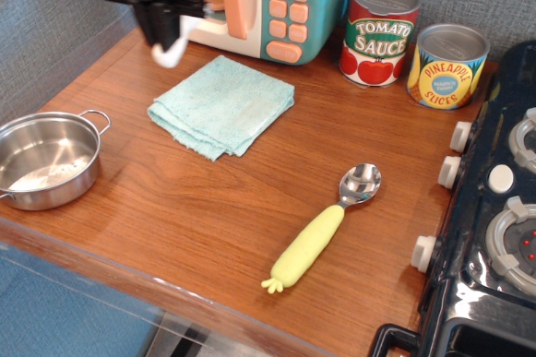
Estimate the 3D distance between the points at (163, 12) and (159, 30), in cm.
3.9
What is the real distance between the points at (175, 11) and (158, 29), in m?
0.042
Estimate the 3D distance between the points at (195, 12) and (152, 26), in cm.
5.0
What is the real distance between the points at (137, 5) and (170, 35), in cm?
3.5
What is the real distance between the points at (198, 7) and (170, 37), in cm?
4.1
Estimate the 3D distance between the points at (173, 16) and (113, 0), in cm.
6.7
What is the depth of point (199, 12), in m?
0.462
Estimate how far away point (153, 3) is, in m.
0.476
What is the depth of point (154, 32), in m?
0.497
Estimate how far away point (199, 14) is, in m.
0.463
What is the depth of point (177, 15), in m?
0.469
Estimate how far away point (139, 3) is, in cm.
47.3
